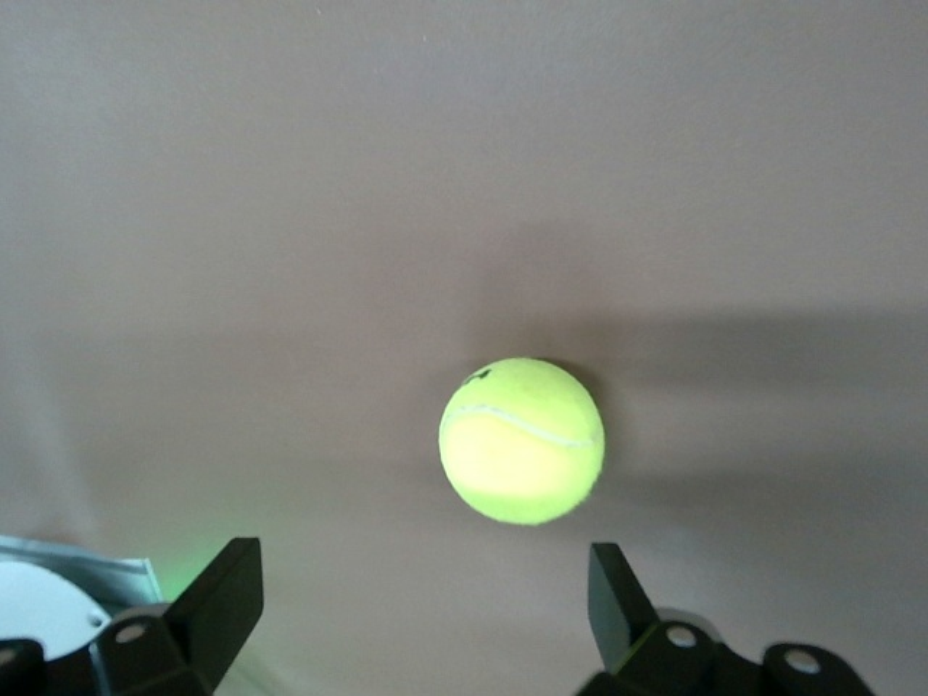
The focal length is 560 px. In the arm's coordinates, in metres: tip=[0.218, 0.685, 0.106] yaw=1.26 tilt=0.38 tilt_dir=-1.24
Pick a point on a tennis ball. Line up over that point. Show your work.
Tennis ball: pixel (521, 440)
Spot straight below the gripper: (466, 488)
Offset right in the image ≈ 0.019 m
Offset up in the image ≈ 0.021 m
Image right, in the arm's axes = (cos(yaw), sin(yaw)) = (cos(1.26), sin(1.26)) = (0.306, 0.952)
Image up, in the arm's axes = (-sin(yaw), cos(yaw)) = (-0.952, 0.306)
Move = offset right * image right + offset up * image up = 0.019 * (0.306, 0.952) + 0.021 * (-0.952, 0.306) = (-0.014, 0.025) m
Target = tip + move = (0.218, 0.685) + (-0.014, 0.025) = (0.204, 0.710) m
Distance to move = sqrt((-0.014)^2 + 0.025^2) = 0.029 m
Already lined up (within 0.02 m)? 0.029 >= 0.02, so no
